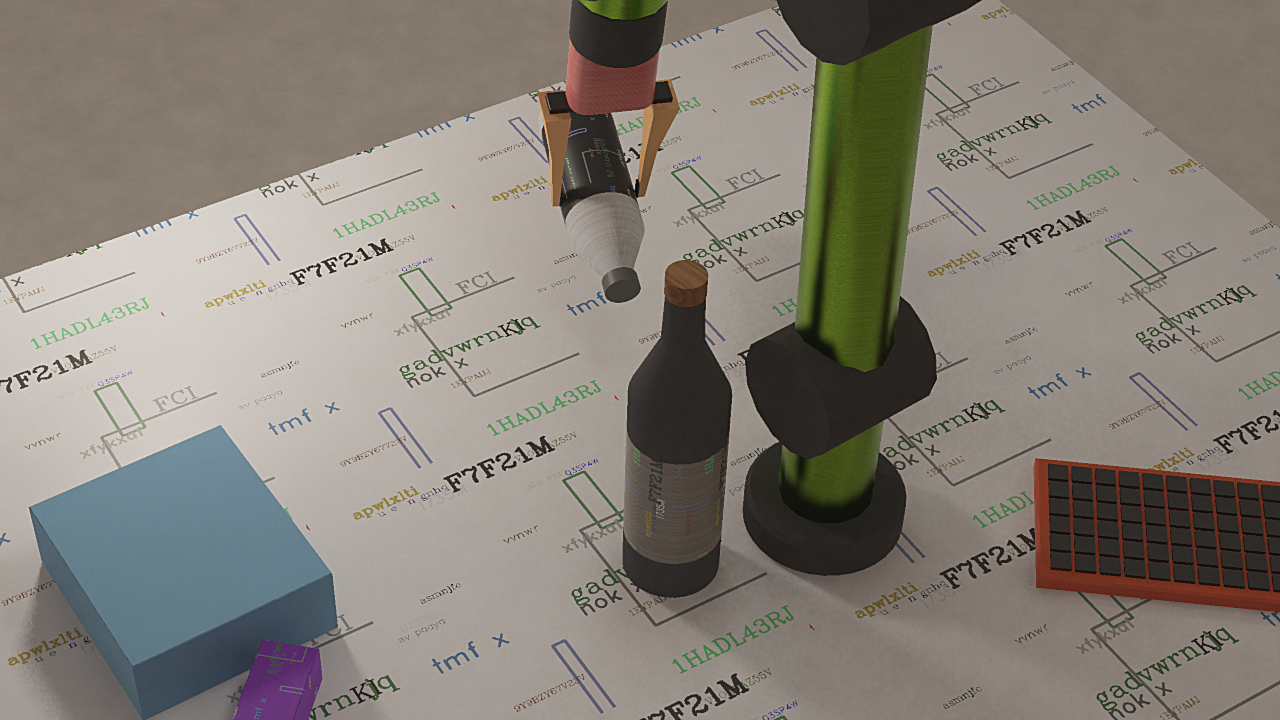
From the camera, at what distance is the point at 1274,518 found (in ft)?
5.875

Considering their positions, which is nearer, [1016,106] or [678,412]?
[678,412]

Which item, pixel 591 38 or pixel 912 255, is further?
pixel 912 255

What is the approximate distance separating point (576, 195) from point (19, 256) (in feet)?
4.689

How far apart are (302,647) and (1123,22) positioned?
2.241 meters

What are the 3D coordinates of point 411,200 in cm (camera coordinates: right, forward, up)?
(-20.9, 206.5, 14.6)

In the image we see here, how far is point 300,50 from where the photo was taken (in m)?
3.402

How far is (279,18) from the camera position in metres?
3.459

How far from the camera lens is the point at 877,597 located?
5.714 feet

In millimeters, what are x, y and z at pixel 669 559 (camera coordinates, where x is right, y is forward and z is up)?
(22, 1704, -151)

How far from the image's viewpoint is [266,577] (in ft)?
5.435

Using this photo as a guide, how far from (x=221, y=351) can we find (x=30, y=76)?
5.176ft

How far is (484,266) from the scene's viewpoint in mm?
2003

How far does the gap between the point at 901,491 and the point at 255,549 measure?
50.3 cm

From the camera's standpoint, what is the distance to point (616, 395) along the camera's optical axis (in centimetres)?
189.2

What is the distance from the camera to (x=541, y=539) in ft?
5.823

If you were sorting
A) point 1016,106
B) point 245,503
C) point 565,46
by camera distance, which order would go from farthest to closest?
point 565,46 → point 1016,106 → point 245,503

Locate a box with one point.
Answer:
(183, 569)
